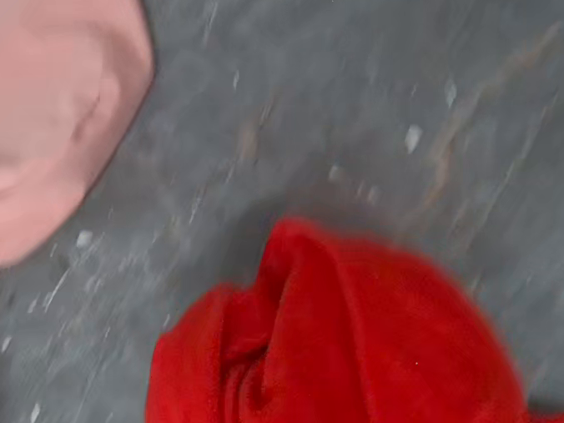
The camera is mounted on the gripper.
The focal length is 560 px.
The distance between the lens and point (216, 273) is 329 millimetres.
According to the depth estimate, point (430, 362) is 219 millimetres from the camera.
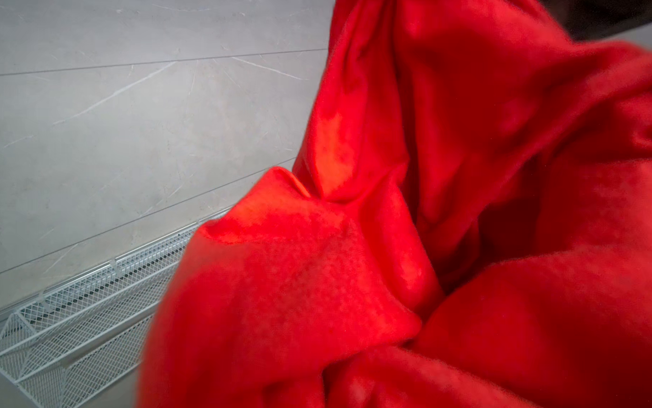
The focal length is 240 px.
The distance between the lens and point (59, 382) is 380 millimetres.
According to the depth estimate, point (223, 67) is 528 millimetres from the camera.
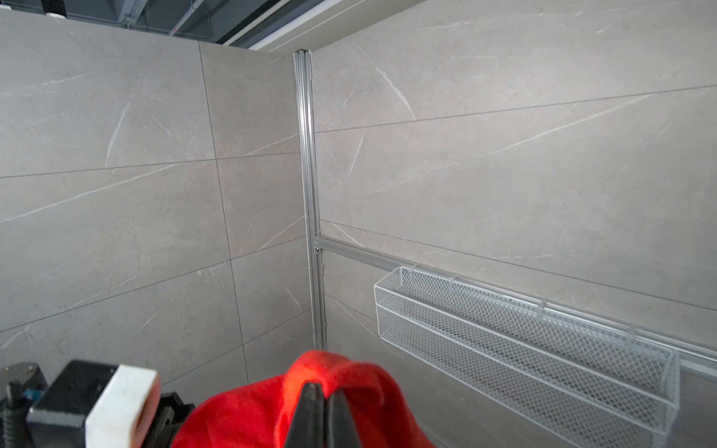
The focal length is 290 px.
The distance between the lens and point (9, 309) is 448 millimetres.
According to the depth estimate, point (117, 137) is 540 millimetres from the camera.
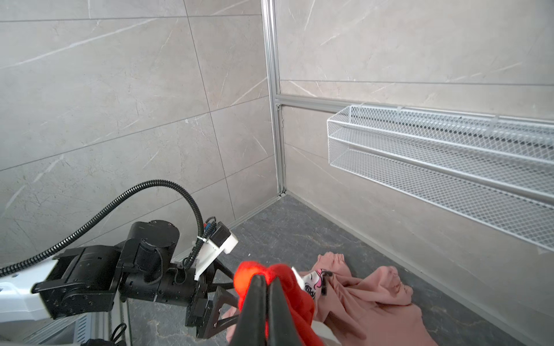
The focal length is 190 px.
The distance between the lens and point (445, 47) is 373 millimetres.
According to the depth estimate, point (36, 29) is 409 millimetres from the camera.
